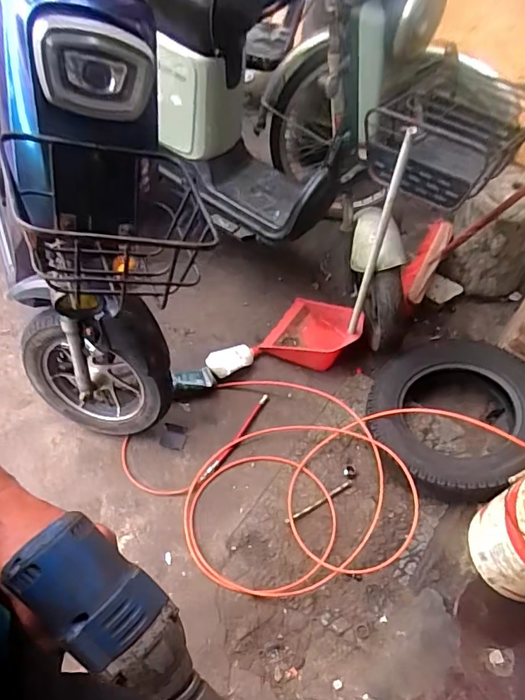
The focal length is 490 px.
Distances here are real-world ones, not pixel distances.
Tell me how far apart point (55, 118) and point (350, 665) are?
1271 mm

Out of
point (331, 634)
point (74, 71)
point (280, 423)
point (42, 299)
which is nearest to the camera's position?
point (74, 71)

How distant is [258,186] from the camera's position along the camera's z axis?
1785mm

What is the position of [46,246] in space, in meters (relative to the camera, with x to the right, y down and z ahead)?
(-0.403, -0.169, 0.984)

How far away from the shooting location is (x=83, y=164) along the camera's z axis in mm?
1013

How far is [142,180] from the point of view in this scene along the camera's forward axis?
1.039 meters

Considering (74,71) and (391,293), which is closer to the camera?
(74,71)

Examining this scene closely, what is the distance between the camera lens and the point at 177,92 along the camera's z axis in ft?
5.374

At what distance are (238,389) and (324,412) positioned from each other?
0.276 metres

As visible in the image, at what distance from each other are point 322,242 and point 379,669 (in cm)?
131.3

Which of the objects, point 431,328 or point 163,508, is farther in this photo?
point 431,328

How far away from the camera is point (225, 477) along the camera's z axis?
1341 mm

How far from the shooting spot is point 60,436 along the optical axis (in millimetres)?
1430

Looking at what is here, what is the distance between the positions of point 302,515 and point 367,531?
180 millimetres

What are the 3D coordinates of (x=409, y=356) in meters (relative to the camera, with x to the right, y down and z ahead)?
(0.480, 0.049, 1.644)

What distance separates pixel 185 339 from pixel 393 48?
0.937 meters

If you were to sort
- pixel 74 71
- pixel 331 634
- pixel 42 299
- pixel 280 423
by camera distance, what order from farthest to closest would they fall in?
pixel 280 423, pixel 42 299, pixel 331 634, pixel 74 71

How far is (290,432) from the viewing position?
4.709 feet

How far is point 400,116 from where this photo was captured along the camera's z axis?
123.5 centimetres

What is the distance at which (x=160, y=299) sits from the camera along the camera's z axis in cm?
94.6

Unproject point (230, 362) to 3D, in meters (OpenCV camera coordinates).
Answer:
(-0.100, 0.064, 1.566)

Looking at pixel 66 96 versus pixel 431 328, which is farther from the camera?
pixel 431 328

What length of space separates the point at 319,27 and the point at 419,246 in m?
0.734
